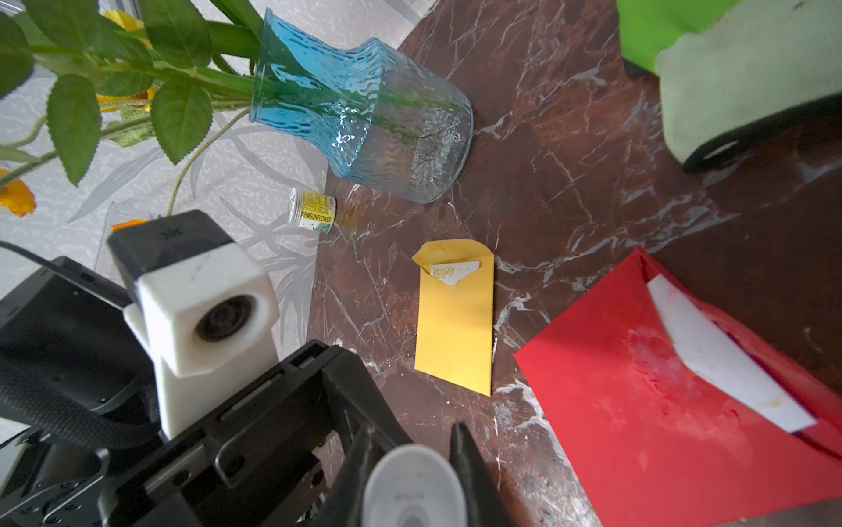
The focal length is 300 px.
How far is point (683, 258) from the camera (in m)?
0.154
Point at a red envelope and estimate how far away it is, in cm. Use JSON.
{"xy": [679, 458], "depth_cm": 14.5}
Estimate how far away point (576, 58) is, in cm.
22.0
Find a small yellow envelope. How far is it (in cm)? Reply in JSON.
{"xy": [454, 308], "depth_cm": 29.2}
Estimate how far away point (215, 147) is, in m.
0.683
